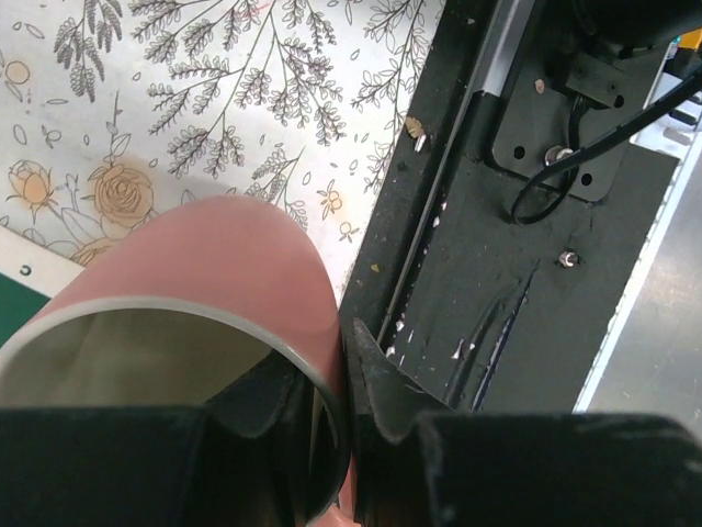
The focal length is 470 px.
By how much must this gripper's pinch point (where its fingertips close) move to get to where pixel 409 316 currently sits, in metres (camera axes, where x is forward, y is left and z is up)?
(0.100, -0.037, -0.008)

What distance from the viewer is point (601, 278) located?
26.1 cm

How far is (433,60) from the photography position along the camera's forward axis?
229 mm

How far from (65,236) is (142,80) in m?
0.08

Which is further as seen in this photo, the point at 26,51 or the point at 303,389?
the point at 26,51

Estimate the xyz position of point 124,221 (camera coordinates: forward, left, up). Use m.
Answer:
(0.215, 0.105, 0.020)

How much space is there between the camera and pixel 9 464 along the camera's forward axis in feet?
0.10

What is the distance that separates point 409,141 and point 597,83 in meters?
0.09

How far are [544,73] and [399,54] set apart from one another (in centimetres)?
7.0

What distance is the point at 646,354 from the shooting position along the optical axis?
0.915 feet

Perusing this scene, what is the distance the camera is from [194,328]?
15.4 centimetres

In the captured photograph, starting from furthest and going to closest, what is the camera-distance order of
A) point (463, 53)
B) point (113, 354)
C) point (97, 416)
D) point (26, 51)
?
point (463, 53) > point (26, 51) > point (113, 354) > point (97, 416)

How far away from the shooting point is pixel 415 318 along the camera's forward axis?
249 millimetres

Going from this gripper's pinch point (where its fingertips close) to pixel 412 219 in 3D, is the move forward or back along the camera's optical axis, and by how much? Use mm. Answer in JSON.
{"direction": "forward", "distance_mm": 94}

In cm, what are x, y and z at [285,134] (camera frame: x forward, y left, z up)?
(22.0, 3.1, 6.0)

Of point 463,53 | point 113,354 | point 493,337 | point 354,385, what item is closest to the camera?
point 354,385

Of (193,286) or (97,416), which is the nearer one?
(97,416)

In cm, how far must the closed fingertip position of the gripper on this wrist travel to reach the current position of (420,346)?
11.6

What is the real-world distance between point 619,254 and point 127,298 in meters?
0.26

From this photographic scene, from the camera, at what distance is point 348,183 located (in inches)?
9.07

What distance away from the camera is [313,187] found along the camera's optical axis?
227 mm

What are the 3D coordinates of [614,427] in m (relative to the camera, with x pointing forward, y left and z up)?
(0.034, -0.019, -0.012)

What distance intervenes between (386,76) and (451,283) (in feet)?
0.35

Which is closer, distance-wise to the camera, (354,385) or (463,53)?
(354,385)

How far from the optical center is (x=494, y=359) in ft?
0.86

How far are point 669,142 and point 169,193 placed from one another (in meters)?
0.26

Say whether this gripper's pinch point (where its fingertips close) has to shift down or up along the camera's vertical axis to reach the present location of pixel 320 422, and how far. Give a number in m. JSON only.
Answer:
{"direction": "down", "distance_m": 0.018}
